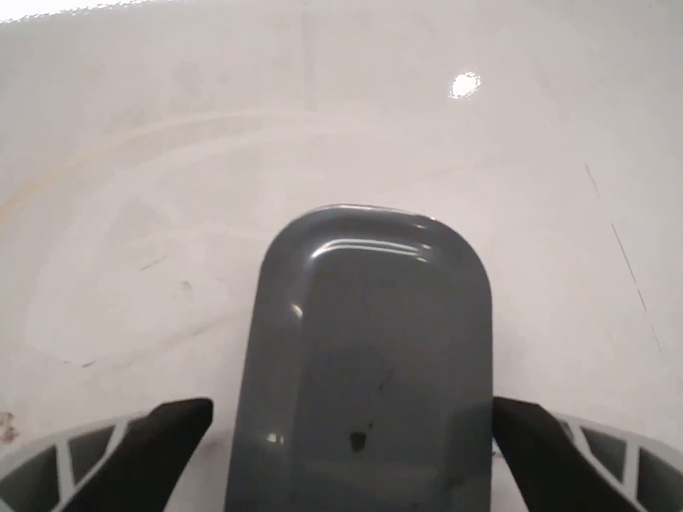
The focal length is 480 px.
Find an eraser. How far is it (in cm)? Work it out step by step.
Position in the image: (358, 473)
Edge pixels: (227, 471), (491, 495)
Apparent size = √((491 - 227)² + (495 - 471)²) = 265 px
True size ≈ 5.5 cm
Distance from the camera = focal length · true size / apparent size = 480 · 5.5 / 265 = 10.0 cm
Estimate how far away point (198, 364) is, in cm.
13.0
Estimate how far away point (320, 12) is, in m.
0.17
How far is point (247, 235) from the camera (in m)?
0.14
